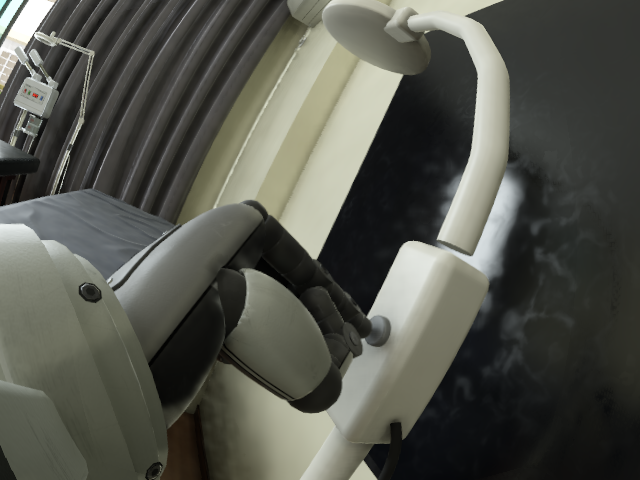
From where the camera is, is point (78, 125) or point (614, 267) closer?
point (614, 267)

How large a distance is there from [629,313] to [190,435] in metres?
1.533

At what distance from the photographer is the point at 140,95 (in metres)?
2.017

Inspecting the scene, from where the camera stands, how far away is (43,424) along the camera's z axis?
0.017 meters

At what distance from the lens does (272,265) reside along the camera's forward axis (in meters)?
0.128

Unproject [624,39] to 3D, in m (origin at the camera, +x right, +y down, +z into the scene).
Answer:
(0.403, -0.265, 0.237)

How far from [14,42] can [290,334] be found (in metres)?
11.242

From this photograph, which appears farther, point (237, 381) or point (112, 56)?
point (112, 56)

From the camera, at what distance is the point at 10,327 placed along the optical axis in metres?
0.024

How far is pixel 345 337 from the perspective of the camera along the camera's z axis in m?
0.115

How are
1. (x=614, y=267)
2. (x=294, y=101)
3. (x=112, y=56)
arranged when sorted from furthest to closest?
(x=112, y=56), (x=294, y=101), (x=614, y=267)

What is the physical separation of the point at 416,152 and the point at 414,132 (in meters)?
0.060

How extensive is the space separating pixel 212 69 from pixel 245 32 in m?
0.440

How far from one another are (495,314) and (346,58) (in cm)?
130.8

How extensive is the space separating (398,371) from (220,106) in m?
2.504

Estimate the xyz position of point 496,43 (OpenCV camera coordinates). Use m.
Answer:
(0.330, -0.367, 0.472)

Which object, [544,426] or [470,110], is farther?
[470,110]

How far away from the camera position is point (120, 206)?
1.650 meters

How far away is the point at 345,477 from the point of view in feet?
0.513

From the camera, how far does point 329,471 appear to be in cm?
15.6

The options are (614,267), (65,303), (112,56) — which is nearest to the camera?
(65,303)

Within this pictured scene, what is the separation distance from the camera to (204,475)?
3.145 feet

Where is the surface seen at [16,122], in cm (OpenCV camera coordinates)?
(-234.9, -91.0, 163.5)
